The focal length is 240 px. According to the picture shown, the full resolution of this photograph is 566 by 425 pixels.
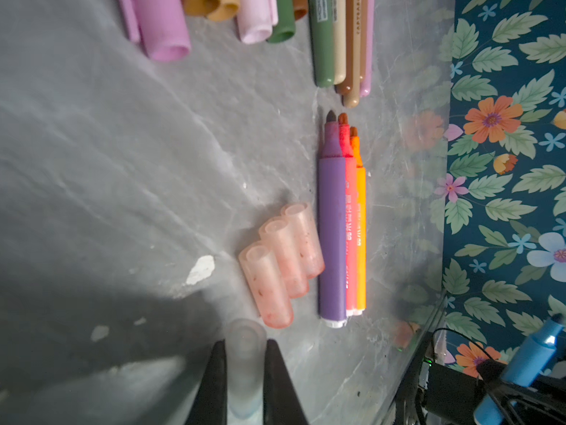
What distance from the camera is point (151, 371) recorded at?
0.244 feet

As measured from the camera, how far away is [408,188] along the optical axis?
0.334 meters

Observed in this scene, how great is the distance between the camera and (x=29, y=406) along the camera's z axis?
50 mm

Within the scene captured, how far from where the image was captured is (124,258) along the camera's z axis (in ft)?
0.220

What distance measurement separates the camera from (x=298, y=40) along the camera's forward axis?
13.3cm

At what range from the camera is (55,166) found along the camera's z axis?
53mm

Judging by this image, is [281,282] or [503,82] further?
[503,82]

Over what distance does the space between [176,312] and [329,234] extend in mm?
100

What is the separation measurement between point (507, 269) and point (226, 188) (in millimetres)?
707

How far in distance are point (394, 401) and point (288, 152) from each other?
334 millimetres

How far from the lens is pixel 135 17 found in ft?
0.207

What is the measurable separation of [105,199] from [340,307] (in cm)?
14.0

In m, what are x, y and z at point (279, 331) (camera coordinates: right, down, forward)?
(-0.003, 0.060, 0.131)

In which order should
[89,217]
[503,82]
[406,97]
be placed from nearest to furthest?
1. [89,217]
2. [406,97]
3. [503,82]

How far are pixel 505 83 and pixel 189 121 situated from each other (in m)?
0.723

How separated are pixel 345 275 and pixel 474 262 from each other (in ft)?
2.000

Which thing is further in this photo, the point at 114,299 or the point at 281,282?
the point at 281,282

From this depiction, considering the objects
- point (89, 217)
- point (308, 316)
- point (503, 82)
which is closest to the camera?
point (89, 217)

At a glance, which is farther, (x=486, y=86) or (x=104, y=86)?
(x=486, y=86)

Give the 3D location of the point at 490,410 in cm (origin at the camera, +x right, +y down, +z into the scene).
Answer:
(18.2, 16.5, 24.3)

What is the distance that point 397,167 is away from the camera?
0.953 ft

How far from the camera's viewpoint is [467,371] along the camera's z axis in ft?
2.089

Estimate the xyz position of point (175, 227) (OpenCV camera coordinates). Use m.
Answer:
(-0.038, 0.005, 0.080)
